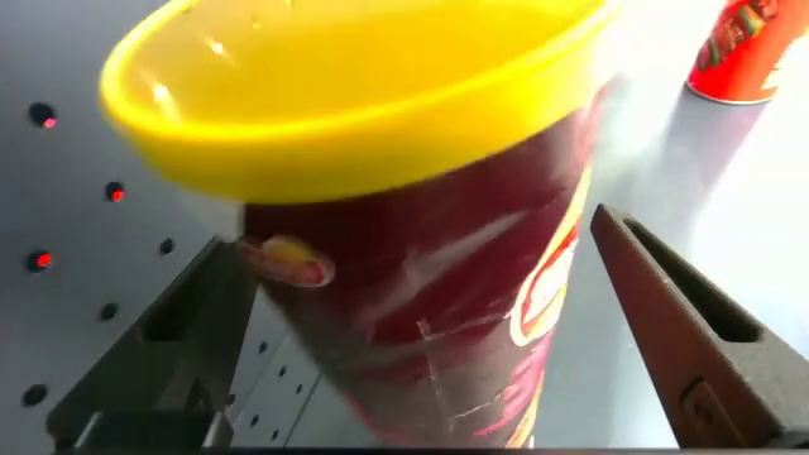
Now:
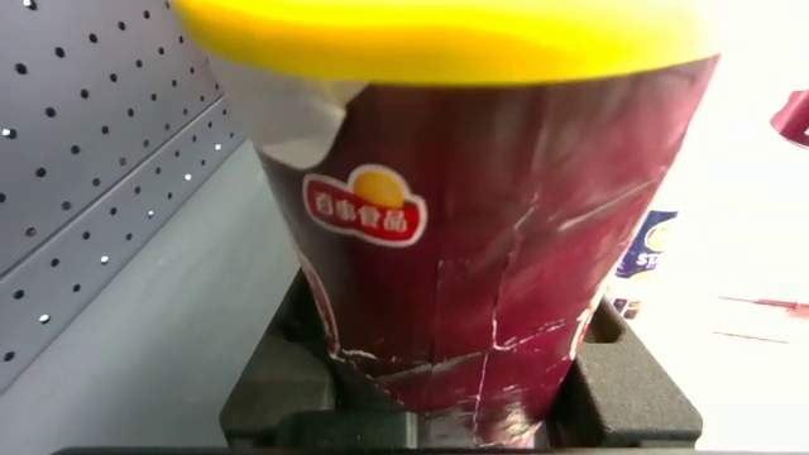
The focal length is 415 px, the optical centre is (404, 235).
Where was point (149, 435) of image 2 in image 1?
out of view
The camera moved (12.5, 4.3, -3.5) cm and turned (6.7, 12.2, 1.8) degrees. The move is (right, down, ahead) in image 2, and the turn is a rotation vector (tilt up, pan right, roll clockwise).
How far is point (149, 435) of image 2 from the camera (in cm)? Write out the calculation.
Match in image 1: out of view, so can't triangulate
Depth ≈ 21.2 cm
